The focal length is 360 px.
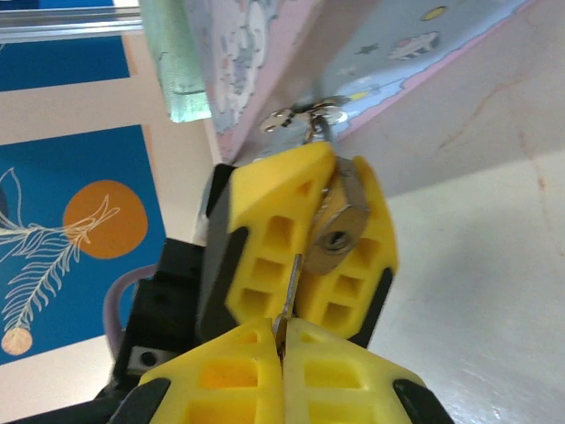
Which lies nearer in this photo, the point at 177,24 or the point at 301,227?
the point at 301,227

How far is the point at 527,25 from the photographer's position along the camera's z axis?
0.110 m

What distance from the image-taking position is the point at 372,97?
157 millimetres

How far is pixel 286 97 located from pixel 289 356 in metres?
0.091

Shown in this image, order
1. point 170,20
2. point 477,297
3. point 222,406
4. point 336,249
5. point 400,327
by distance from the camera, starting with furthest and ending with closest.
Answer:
point 170,20 → point 400,327 → point 477,297 → point 336,249 → point 222,406

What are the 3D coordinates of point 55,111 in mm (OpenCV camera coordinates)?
(-469, -209, 727)

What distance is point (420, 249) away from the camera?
18.2 centimetres

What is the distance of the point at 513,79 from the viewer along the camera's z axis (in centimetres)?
11.7

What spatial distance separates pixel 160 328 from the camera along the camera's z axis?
0.446 ft

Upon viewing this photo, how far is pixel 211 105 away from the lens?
218 mm

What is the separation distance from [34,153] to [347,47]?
0.800 metres

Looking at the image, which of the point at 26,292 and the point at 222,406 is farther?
the point at 26,292

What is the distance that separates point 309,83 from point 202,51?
118 mm

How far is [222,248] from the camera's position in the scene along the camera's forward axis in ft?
0.359

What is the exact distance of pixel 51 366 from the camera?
67.9 centimetres

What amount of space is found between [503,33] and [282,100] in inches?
2.99

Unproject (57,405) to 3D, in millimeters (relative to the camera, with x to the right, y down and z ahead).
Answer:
(-431, 370, 675)

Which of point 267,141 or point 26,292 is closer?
point 267,141

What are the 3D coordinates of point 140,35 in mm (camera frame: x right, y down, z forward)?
(-319, -397, 792)

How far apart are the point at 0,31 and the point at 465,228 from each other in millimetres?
914

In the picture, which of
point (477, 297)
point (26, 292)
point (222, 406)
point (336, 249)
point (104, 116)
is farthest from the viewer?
point (104, 116)

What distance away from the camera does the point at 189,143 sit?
79.3cm

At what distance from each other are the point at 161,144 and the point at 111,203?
163 millimetres
